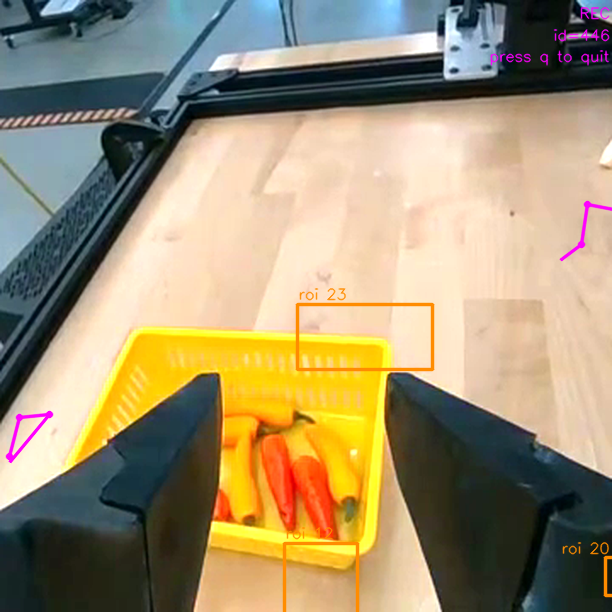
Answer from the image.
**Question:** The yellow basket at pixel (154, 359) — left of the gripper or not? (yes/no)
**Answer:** Yes.

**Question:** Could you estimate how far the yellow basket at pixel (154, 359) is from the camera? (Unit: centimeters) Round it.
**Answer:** 33

